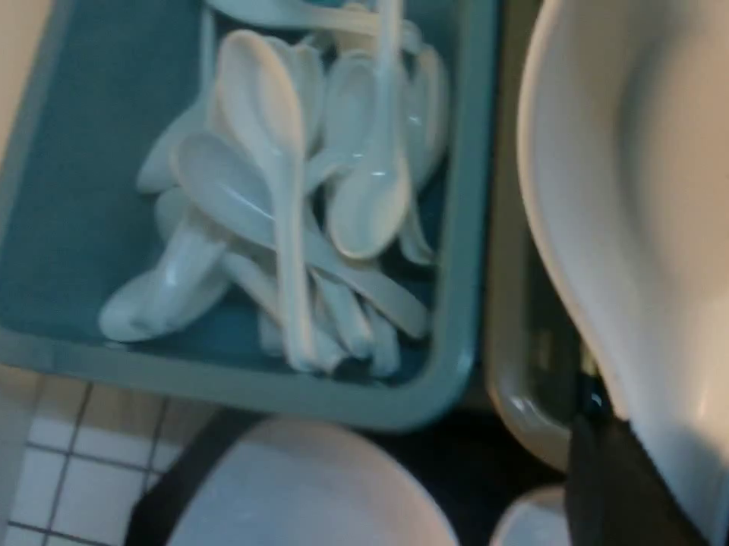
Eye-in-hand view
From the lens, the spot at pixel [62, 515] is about 0.37m away.
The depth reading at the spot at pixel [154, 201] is 0.41m.
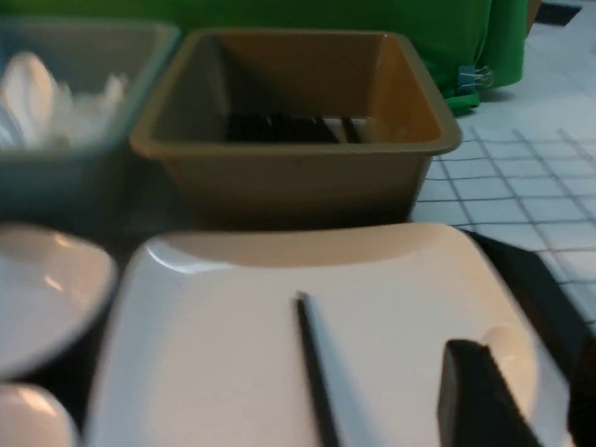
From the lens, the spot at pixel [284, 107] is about 0.64m away.
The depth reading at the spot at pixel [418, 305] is 0.36m.
